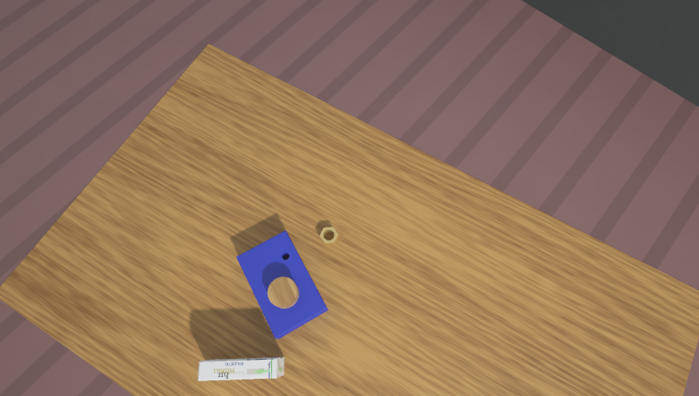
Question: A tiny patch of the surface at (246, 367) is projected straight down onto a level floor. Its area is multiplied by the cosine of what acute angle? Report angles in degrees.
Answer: 0°

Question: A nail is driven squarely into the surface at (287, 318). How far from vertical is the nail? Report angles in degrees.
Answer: 0°

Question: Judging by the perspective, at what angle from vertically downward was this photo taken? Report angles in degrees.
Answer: 20°

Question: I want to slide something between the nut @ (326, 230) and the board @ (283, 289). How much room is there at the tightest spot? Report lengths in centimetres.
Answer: 2 centimeters

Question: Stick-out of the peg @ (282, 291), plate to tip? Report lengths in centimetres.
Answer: 1 centimeter

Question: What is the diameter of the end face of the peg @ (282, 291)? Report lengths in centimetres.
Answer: 2 centimeters

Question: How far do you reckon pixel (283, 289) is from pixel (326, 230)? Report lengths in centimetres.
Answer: 6 centimeters

